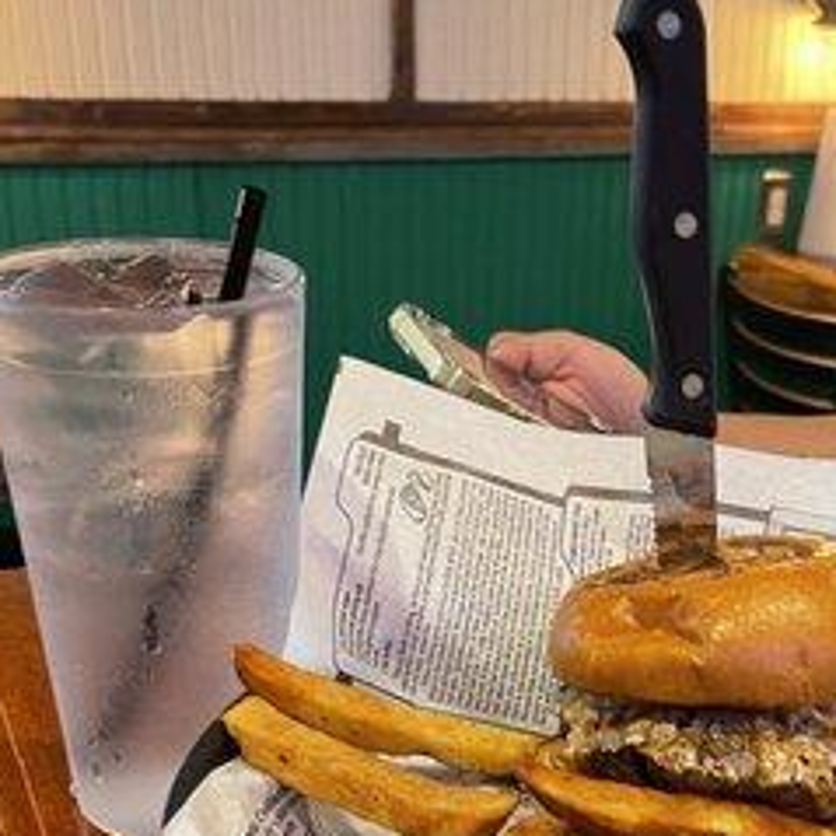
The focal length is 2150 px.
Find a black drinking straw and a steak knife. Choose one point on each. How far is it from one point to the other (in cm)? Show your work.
Black drinking straw: at (211, 466), depth ~ 58.2 cm
Steak knife: at (669, 250), depth ~ 53.9 cm
Difference in the image plane ~ 13.4 cm
Depth difference = 58.2 - 53.9 = 4.3 cm
Total distance = sqrt(difference in the image plane**2 + depth difference**2) = sqrt(13.4**2 + 4.3**2) = 14.1 cm
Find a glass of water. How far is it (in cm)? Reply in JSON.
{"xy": [145, 491], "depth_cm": 57.6}
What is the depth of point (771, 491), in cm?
64.9
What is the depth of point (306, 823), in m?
0.55
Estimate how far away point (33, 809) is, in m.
0.60
